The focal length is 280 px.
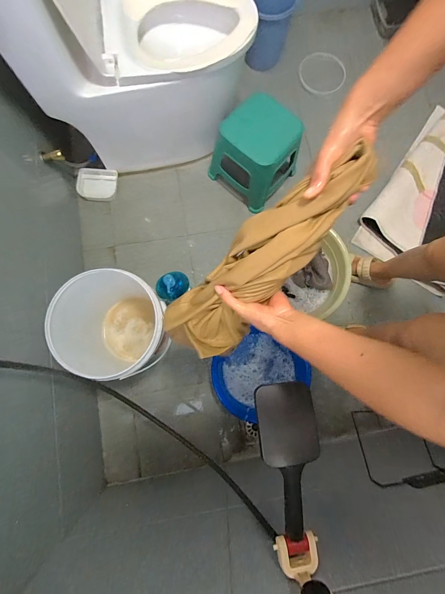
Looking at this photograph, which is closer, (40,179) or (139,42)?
(139,42)

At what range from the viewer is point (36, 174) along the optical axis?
104.3 cm

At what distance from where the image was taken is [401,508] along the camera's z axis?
60.1 centimetres

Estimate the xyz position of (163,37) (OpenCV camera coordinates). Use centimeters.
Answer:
(-19.4, -85.3, 93.0)

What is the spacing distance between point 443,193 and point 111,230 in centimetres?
134.3

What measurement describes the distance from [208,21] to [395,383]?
118.9cm

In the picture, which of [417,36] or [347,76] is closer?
[417,36]

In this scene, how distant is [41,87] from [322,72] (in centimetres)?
112.8

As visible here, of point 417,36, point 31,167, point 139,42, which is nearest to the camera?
point 417,36

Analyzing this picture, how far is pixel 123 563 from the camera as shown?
57.2cm

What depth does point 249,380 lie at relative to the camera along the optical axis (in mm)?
1012

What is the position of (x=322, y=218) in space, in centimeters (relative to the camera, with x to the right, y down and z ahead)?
(13.5, -10.5, 38.0)

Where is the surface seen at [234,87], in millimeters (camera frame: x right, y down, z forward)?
(42, -707, 953)

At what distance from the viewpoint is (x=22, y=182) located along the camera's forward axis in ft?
3.39

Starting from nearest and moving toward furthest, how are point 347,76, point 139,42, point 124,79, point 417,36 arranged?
point 417,36 < point 124,79 < point 139,42 < point 347,76

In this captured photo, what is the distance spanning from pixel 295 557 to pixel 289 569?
0.02 metres

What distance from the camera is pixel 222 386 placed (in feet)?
3.27

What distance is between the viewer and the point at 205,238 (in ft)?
3.70

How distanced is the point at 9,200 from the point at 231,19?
989mm

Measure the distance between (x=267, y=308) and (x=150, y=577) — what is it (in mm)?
559

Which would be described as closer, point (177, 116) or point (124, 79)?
point (124, 79)

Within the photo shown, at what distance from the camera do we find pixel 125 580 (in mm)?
530

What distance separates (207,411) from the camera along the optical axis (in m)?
1.06
